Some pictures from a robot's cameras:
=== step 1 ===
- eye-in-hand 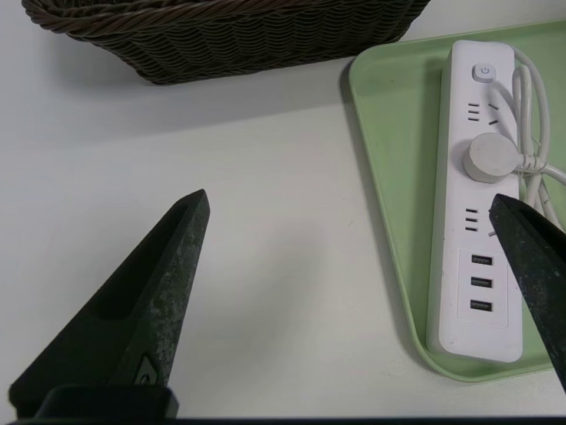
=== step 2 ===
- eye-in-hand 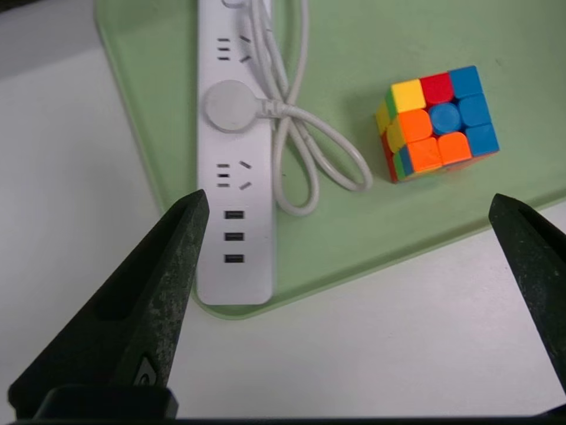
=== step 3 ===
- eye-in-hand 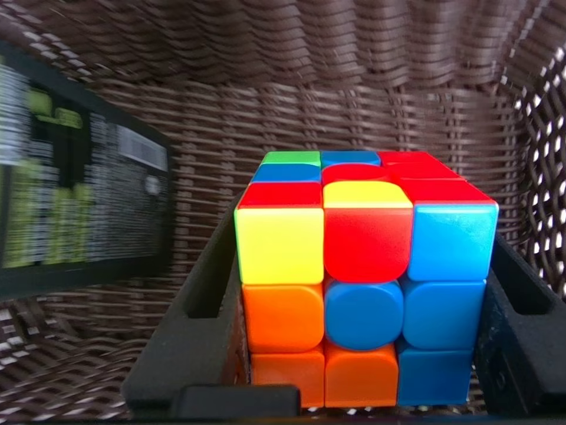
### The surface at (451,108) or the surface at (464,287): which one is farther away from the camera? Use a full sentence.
Between the surface at (451,108) and the surface at (464,287), the more distant from the lens is the surface at (451,108).

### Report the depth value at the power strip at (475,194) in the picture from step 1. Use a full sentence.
The range from the camera to the power strip at (475,194) in the picture from step 1 is 9.4 inches.

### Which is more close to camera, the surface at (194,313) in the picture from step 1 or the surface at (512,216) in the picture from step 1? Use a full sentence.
Of the surface at (194,313) in the picture from step 1 and the surface at (512,216) in the picture from step 1, nearest the camera position is the surface at (512,216) in the picture from step 1.

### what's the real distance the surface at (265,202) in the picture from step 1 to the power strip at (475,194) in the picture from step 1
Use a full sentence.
From the surface at (265,202) in the picture from step 1 to the power strip at (475,194) in the picture from step 1 it is 5.9 inches.

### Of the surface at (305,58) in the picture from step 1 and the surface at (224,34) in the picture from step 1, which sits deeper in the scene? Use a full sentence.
Comparing the surface at (305,58) in the picture from step 1 with the surface at (224,34) in the picture from step 1, the object at greater depth is the surface at (305,58) in the picture from step 1.

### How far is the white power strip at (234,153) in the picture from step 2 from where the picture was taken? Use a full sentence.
The white power strip at (234,153) in the picture from step 2 sits 9.9 inches from the camera.

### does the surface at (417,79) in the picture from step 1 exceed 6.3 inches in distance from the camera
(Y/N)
Y

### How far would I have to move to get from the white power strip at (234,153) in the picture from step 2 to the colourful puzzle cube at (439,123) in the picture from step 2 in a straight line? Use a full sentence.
Taking depth into account, the white power strip at (234,153) in the picture from step 2 and the colourful puzzle cube at (439,123) in the picture from step 2 are 5.1 inches apart.

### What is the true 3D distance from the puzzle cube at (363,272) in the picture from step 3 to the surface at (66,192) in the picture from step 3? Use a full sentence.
Measured point to point, the puzzle cube at (363,272) in the picture from step 3 and the surface at (66,192) in the picture from step 3 are 3.5 inches apart.

